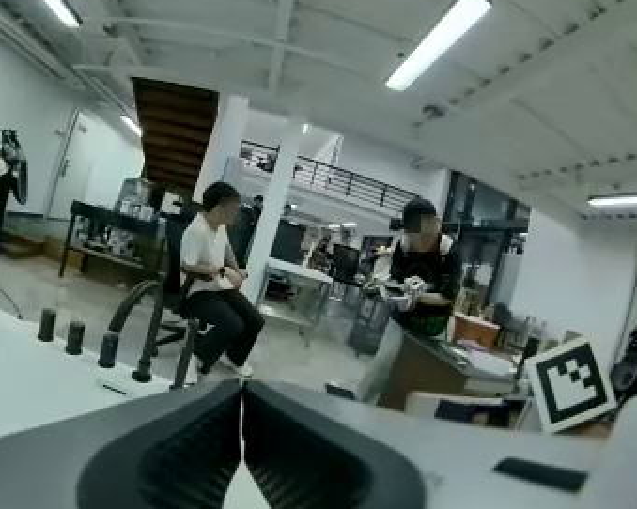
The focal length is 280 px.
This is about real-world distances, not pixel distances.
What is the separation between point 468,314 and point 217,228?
160.12 inches

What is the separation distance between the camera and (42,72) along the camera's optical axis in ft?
7.581

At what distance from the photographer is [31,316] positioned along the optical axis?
1374 mm

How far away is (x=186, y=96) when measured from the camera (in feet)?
11.040

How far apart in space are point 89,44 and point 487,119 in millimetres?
4822

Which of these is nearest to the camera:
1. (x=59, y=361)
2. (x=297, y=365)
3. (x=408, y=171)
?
(x=59, y=361)

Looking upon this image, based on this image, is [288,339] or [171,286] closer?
[171,286]

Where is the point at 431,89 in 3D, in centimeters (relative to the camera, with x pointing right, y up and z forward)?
(125.5, 168.6, 276.2)

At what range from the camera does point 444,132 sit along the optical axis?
3.660 m

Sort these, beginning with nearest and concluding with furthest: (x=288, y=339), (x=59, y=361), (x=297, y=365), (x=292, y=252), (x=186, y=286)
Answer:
(x=59, y=361) → (x=186, y=286) → (x=297, y=365) → (x=288, y=339) → (x=292, y=252)

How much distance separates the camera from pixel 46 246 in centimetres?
254.4

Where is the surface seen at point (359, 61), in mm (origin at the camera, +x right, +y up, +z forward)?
(501, 1902, 2560)

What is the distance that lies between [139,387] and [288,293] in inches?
129.59

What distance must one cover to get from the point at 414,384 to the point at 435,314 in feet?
1.835

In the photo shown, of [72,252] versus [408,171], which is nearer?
[72,252]

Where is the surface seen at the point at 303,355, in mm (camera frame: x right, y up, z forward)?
(-125, -1032, 2837)

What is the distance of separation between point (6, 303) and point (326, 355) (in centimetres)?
306.5

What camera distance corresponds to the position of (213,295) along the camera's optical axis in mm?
1745

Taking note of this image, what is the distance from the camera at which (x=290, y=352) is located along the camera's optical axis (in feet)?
9.256

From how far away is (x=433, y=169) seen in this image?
7.468 metres

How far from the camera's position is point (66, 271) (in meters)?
2.453

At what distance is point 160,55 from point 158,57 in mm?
34
